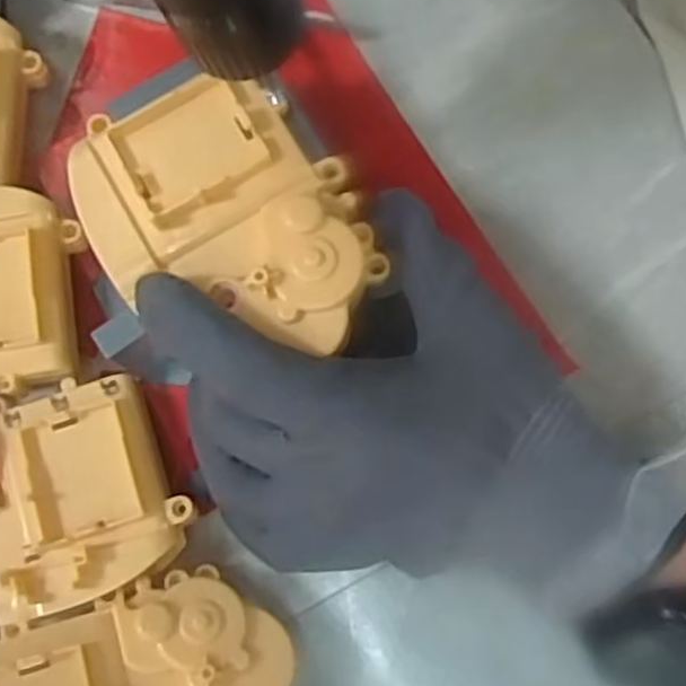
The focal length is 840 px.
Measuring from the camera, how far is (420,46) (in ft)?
1.059

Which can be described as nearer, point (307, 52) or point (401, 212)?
point (401, 212)

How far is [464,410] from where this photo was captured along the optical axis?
23.5 cm

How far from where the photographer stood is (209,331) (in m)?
0.227

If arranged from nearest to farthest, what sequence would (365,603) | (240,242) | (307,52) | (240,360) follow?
(240,360) → (240,242) → (365,603) → (307,52)

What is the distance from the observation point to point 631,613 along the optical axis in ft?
0.732

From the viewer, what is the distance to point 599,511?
0.758 ft

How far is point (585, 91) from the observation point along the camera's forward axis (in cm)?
31.4

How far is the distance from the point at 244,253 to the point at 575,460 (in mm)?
111

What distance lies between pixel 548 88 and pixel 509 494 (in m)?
0.162

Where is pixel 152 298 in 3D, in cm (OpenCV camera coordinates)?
(-5.5, -1.3, 24.0)

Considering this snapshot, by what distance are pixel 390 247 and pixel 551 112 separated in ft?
0.332

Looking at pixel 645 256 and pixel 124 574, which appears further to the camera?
pixel 645 256

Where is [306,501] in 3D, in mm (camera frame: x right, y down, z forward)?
(-11, 47, 249)

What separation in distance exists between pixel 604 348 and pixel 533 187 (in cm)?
6.2

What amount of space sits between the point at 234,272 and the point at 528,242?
4.43 inches

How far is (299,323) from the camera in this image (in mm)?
239

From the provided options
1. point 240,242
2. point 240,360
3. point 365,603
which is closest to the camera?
point 240,360

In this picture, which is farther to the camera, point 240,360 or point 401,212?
point 401,212

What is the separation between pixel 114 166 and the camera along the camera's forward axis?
253 mm

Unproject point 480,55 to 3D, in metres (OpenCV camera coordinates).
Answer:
(0.051, -0.107, 0.321)

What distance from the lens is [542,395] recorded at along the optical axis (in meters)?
0.243

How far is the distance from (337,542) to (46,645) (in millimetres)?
92
